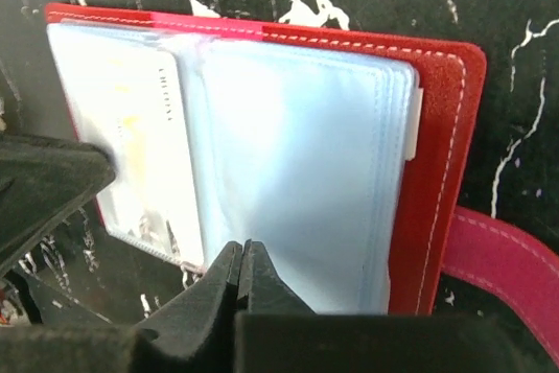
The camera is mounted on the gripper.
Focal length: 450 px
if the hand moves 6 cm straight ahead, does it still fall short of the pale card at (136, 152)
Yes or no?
no
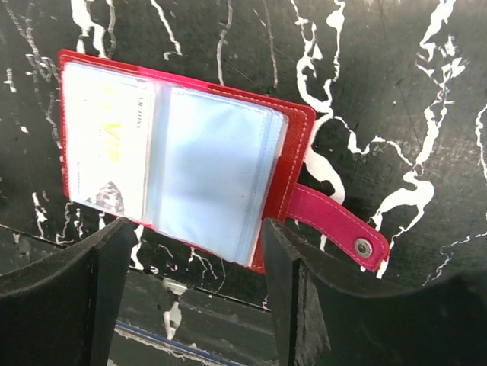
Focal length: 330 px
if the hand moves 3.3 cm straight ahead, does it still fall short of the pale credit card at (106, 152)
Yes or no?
yes
